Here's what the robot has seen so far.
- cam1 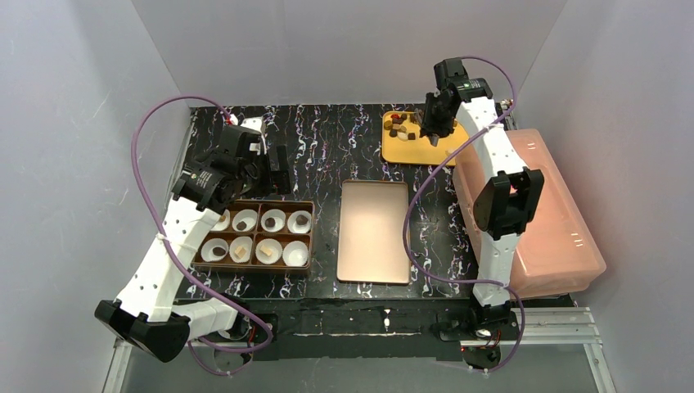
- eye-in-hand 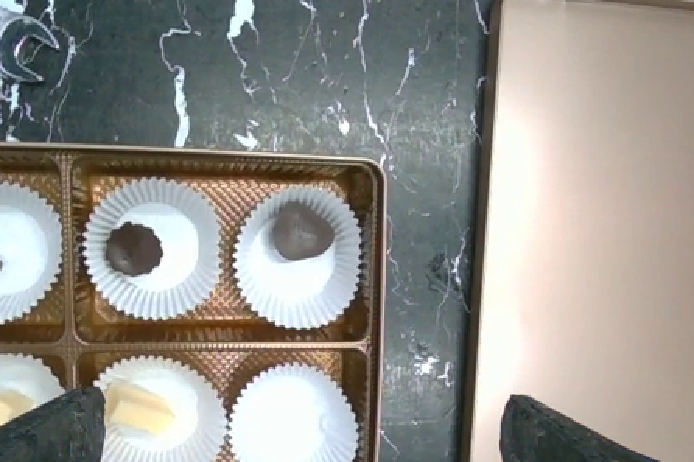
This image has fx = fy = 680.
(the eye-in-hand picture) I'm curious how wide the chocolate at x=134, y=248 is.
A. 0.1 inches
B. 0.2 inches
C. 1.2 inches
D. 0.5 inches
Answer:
C
